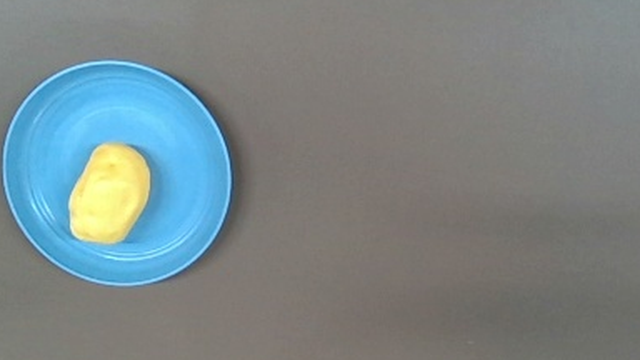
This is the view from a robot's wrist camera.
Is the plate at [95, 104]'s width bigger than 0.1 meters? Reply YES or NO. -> YES
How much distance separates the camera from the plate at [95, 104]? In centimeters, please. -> Roughly 56.3 centimeters from the viewpoint.
